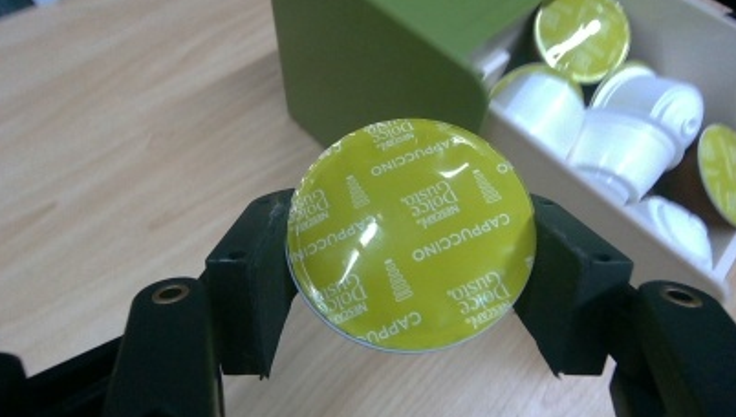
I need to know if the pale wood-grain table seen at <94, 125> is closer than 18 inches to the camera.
yes
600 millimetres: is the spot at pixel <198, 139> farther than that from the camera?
no
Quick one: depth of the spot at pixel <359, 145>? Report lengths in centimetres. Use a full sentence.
The spot at pixel <359, 145> appears at a camera distance of 8.3 centimetres.
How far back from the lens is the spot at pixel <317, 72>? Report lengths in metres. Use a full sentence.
The spot at pixel <317, 72> appears at a camera distance of 0.219 metres.
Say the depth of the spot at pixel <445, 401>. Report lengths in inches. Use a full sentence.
The camera sees the spot at pixel <445, 401> at a depth of 8.1 inches.
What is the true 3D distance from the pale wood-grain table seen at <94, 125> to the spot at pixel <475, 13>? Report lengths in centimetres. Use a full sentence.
The estimated distance from the spot at pixel <475, 13> to the pale wood-grain table seen at <94, 125> is 26.4 centimetres.
